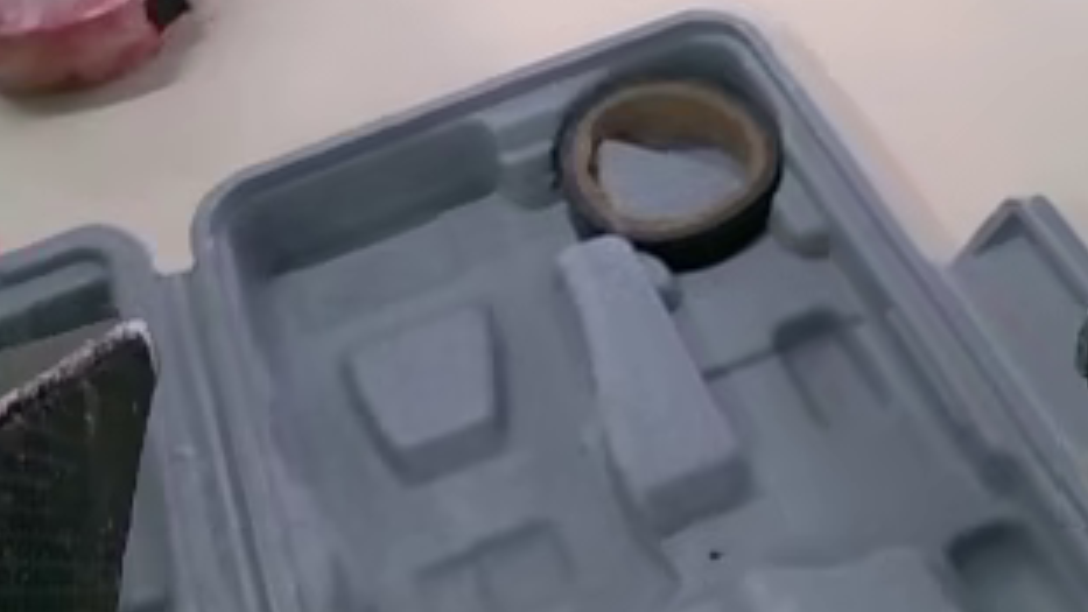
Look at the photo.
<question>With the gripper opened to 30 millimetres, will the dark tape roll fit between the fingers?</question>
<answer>No.</answer>
